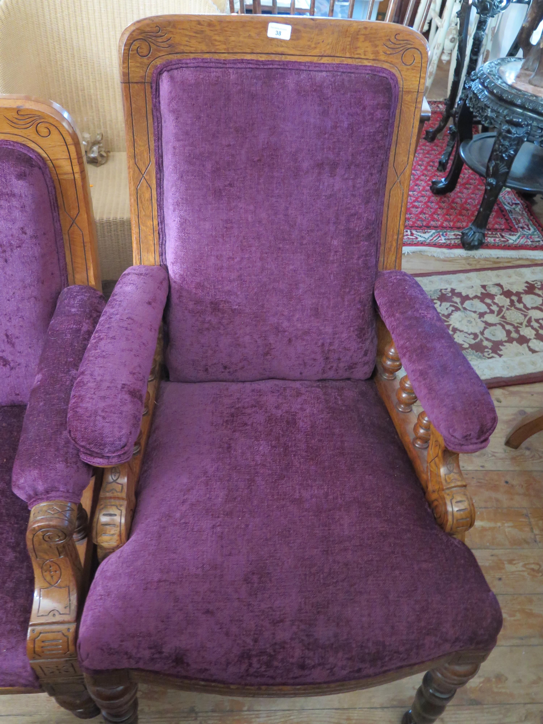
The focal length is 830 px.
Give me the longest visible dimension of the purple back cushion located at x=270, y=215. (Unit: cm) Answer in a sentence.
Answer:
Based on the photo, the length of the purple back cushion located at x=270, y=215 is estimated at 54.6 cm.
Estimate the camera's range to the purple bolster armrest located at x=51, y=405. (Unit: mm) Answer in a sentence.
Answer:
In camera coordinates, the purple bolster armrest located at x=51, y=405 has a depth of 1240 mm.
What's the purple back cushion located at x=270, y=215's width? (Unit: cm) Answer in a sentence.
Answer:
The purple back cushion located at x=270, y=215 is roughly 38.2 cm across.
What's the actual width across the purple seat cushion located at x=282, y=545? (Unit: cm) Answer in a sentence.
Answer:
The purple seat cushion located at x=282, y=545 is approximately 50.4 cm in width.
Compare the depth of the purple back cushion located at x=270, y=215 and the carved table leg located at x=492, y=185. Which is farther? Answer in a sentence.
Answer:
Between the purple back cushion located at x=270, y=215 and the carved table leg located at x=492, y=185, the one lying at greater depth is the carved table leg.
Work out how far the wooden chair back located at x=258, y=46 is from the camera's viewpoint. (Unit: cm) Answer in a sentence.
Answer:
The depth of the wooden chair back located at x=258, y=46 is 136.9 cm.
